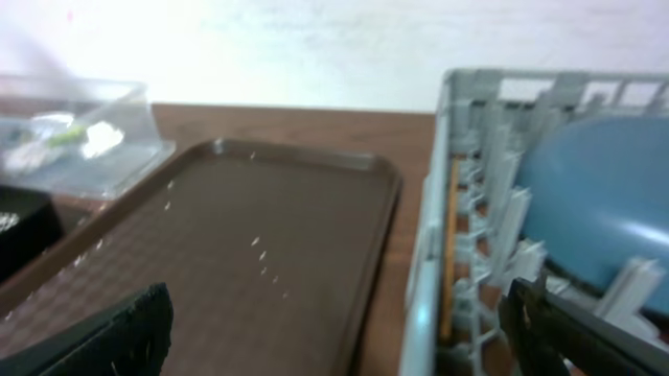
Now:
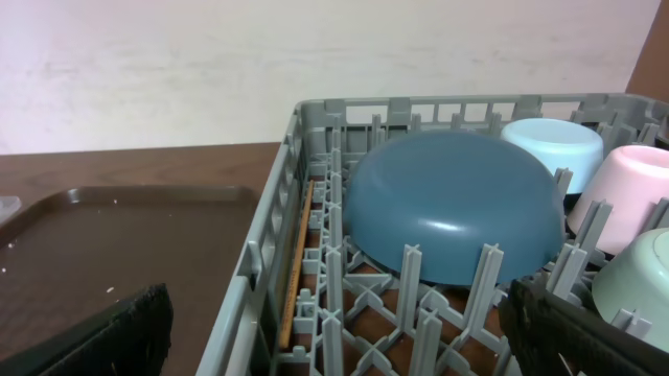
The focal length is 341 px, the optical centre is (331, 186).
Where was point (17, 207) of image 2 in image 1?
[172, 151]
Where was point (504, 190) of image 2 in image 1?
out of view
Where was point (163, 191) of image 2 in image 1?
[297, 151]
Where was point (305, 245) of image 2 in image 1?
[456, 231]
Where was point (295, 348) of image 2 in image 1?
[459, 345]
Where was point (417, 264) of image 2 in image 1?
[645, 285]
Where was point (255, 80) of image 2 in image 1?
[395, 43]
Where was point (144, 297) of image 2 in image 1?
on the gripper
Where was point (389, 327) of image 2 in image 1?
hidden
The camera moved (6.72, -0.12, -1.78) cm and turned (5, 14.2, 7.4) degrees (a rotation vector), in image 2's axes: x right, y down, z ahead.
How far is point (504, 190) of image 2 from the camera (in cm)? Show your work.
Same point in image 1: out of view, so can't triangulate
Depth by eye ≈ 26.7 cm
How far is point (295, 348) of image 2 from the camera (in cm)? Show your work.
Same point in image 1: (459, 345)
Lens distortion: small
With the camera's turn undone = (459, 345) rotated by (-5, -14.2, -7.4) degrees = (393, 358)
Disparity in x = 393 - 295 = 98 px
Pixels from centre = 393 - 331 = 62 px
Depth = (focal length * move right - pixels from centre * move ahead) / disparity = (341 * 6.72 - 62 * (-1.78)) / 98 = (2291.52 - (-110.36)) / 98 = 2401.88 / 98 = 24.5 cm
